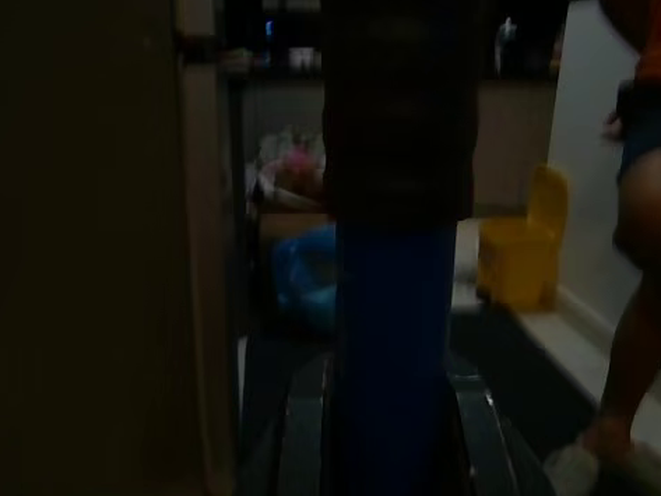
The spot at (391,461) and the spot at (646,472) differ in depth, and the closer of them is the spot at (391,461).
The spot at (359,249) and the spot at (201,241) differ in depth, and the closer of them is the spot at (359,249).
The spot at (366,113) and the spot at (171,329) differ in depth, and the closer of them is the spot at (366,113).
